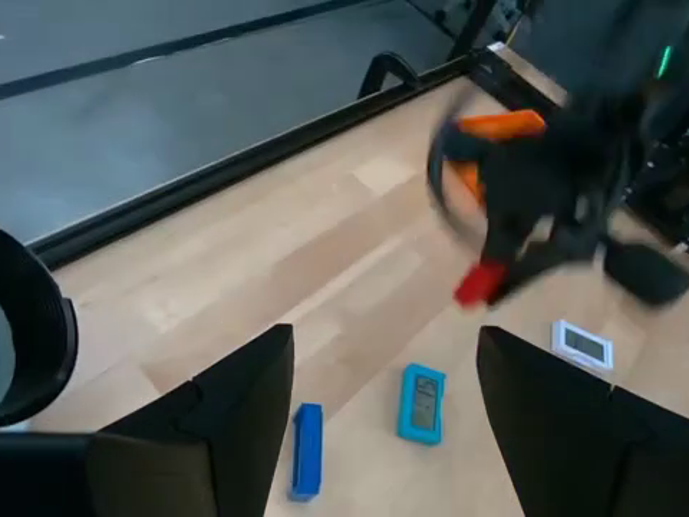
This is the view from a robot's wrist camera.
The spot at (491, 397) sits 9.6 cm from the camera.
The estimated depth of the spot at (602, 470) from the camera is 6.2 cm.
From the lens, the spot at (554, 484) is about 7.3 cm away.
Between the spot at (379, 267) and the spot at (75, 207), the one that comes first in depth is the spot at (379, 267).
The picture puts the spot at (61, 231) at a depth of 38.3 cm.
The spot at (78, 207) is at a depth of 140.1 cm.
